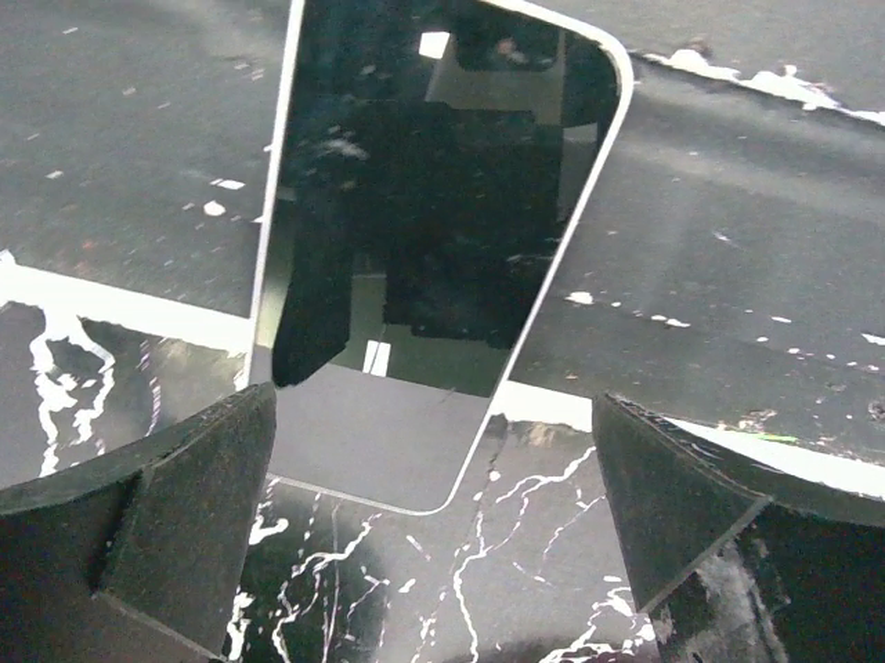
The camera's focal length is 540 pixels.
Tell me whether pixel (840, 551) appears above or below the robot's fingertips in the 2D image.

below

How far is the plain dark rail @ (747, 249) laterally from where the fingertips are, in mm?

80 millimeters right

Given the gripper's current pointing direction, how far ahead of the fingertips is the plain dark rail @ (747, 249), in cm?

2.5 centimeters

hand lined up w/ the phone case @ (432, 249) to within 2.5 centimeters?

no

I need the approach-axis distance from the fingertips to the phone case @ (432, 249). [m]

0.025 meters

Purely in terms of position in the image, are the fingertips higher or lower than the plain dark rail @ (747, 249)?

lower

